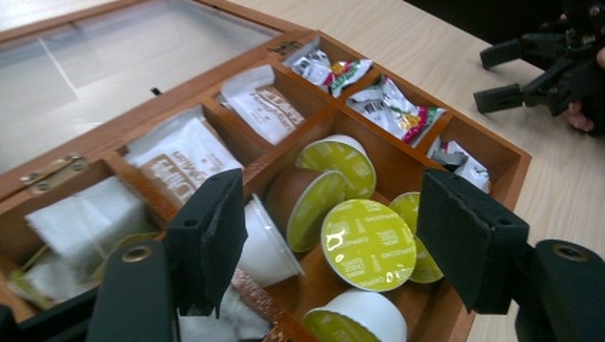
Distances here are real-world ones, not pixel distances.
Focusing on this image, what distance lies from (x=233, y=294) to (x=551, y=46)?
14.71 inches

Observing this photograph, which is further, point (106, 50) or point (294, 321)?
point (106, 50)

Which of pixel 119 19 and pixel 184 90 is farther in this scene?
pixel 119 19

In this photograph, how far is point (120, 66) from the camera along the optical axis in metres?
0.27

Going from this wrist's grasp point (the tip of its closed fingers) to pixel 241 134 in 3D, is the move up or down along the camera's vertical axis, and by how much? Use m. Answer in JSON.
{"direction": "up", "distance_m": 0.029}

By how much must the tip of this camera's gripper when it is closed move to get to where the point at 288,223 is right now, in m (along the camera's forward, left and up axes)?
(0.052, 0.017, -0.020)

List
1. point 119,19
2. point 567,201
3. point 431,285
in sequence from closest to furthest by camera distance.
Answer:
point 431,285 → point 567,201 → point 119,19

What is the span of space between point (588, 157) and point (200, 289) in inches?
15.55

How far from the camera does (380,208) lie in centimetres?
18.0

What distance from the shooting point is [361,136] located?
0.21 metres

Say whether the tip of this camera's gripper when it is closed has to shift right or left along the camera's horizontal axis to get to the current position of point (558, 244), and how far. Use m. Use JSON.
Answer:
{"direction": "right", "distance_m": 0.043}

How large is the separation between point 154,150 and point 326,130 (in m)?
0.11

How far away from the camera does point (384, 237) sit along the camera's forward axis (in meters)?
0.17

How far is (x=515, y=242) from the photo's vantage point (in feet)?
0.21

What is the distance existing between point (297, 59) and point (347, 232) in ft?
0.49

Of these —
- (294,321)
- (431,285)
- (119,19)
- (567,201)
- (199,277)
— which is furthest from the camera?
(119,19)

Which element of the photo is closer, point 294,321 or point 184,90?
point 294,321

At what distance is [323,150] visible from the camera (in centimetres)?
19.5

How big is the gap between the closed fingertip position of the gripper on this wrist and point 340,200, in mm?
85

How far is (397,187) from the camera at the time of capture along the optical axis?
0.22m

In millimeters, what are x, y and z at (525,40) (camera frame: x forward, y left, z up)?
(335, -244, 143)

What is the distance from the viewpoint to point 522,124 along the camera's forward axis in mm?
325

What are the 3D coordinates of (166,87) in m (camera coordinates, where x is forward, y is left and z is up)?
(0.265, 0.117, 0.072)

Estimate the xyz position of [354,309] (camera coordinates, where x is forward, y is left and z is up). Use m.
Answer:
(0.138, -0.023, -0.062)

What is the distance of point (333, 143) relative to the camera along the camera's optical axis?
0.626ft

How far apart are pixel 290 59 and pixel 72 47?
19.7cm

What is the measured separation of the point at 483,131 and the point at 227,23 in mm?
259
